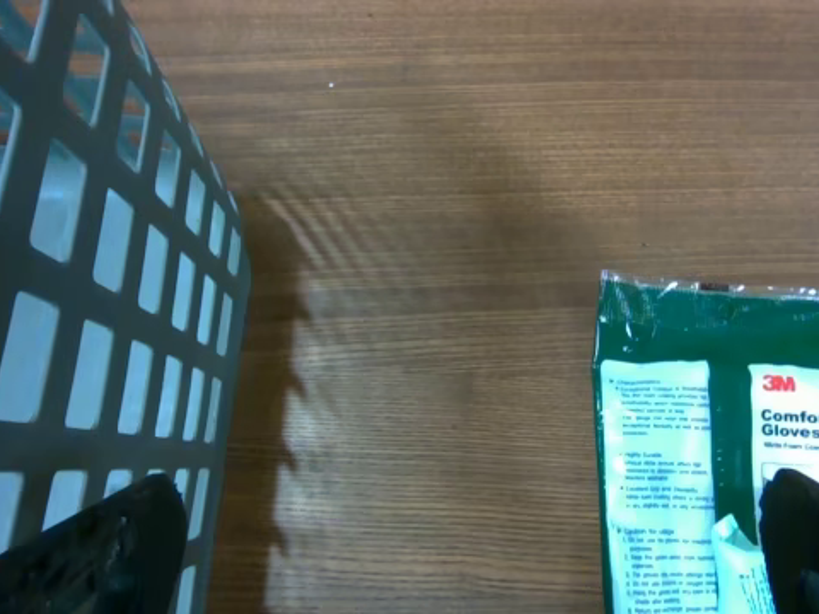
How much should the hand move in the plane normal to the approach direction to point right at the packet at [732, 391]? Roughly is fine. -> right 125 mm, down 81 mm
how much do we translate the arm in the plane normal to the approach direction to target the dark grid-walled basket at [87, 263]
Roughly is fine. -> left 99 mm, up 20 mm
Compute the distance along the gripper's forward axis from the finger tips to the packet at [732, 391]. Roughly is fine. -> around 151 mm
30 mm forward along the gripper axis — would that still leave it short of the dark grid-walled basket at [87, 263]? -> yes
